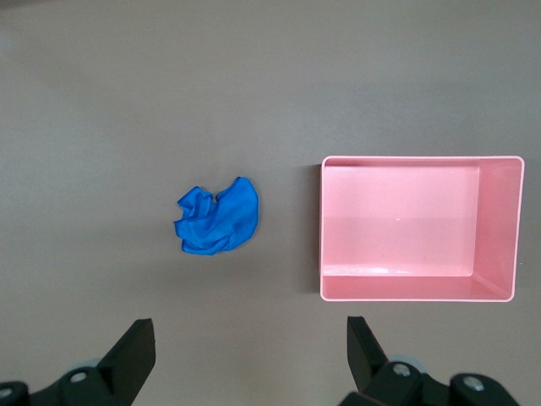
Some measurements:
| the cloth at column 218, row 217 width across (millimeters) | 160 |
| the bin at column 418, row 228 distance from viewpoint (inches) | 24.6 |
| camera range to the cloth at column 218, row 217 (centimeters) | 61.3 |
